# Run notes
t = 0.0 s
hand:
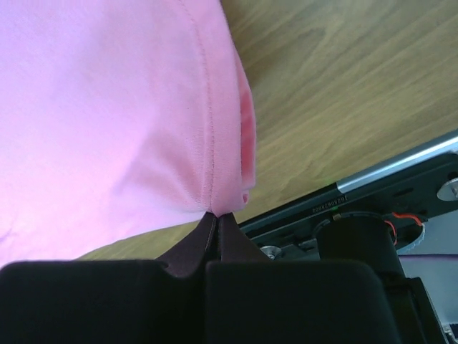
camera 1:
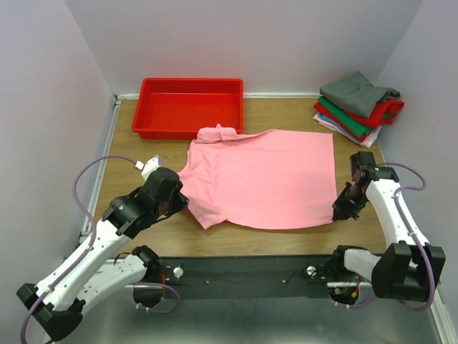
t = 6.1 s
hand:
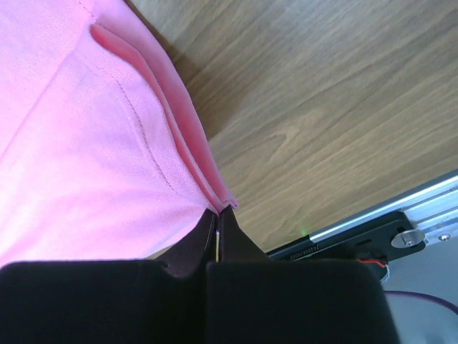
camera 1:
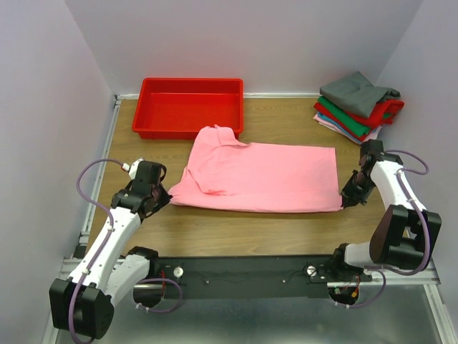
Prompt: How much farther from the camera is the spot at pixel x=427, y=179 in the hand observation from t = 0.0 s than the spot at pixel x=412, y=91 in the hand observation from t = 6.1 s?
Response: 0.051 m

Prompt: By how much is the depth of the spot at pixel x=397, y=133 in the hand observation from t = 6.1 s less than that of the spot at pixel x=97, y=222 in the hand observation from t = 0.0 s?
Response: 0.074 m

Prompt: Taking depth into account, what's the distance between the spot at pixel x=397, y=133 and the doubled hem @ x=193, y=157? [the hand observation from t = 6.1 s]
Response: Approximately 0.139 m

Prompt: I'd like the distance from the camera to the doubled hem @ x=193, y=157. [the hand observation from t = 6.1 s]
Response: Approximately 0.163 m

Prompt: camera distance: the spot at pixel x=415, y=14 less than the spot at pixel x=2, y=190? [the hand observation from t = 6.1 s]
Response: Yes

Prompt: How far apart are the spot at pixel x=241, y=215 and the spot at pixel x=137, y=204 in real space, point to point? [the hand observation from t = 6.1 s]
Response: Approximately 0.091 m

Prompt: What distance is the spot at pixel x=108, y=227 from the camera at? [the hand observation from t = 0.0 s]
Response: Approximately 0.265 m

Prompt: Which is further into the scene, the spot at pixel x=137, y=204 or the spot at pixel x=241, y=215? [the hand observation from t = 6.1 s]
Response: The spot at pixel x=241, y=215

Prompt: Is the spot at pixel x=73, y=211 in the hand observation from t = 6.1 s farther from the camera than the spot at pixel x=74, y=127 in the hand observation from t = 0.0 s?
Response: Yes

